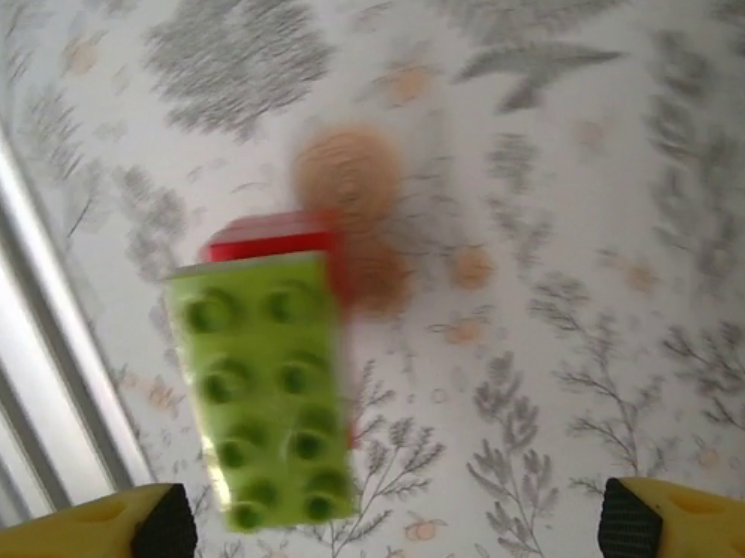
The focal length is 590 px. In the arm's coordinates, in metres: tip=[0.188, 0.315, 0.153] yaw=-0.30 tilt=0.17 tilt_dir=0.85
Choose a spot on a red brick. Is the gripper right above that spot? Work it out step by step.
Red brick: pixel (276, 238)
Spot straight below the gripper: (368, 273)
Offset right in the picture ~ -0.025 m
Offset up in the picture ~ 0.031 m
Picture right, in the arm's axes = (cos(yaw), sin(yaw)) = (cos(-0.30), sin(-0.30)) = (0.955, -0.296)
Picture up, in the arm's axes = (-sin(yaw), cos(yaw)) = (0.296, 0.955)
Move = offset right * picture right + offset up * picture up = -0.025 * (0.955, -0.296) + 0.031 * (0.296, 0.955) = (-0.015, 0.037) m
Goal = tip + move = (0.188, 0.315) + (-0.015, 0.037) = (0.173, 0.352) m
Length of the move = sqrt((-0.015)**2 + 0.037**2) = 0.040 m
Lined up (within 0.02 m)? 0.040 >= 0.02, so no
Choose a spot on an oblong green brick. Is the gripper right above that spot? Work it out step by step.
Oblong green brick: pixel (264, 383)
Spot straight below the gripper: (368, 273)
Offset right in the picture ~ -0.026 m
Offset up in the picture ~ 0.004 m
Picture right, in the arm's axes = (cos(yaw), sin(yaw)) = (cos(-0.30), sin(-0.30)) = (0.955, -0.296)
Picture up, in the arm's axes = (-sin(yaw), cos(yaw)) = (0.296, 0.955)
Move = offset right * picture right + offset up * picture up = -0.026 * (0.955, -0.296) + 0.004 * (0.296, 0.955) = (-0.024, 0.012) m
Goal = tip + move = (0.188, 0.315) + (-0.024, 0.012) = (0.164, 0.327) m
Length of the move = sqrt((-0.024)**2 + 0.012**2) = 0.027 m
Lined up (within 0.02 m)? 0.027 >= 0.02, so no
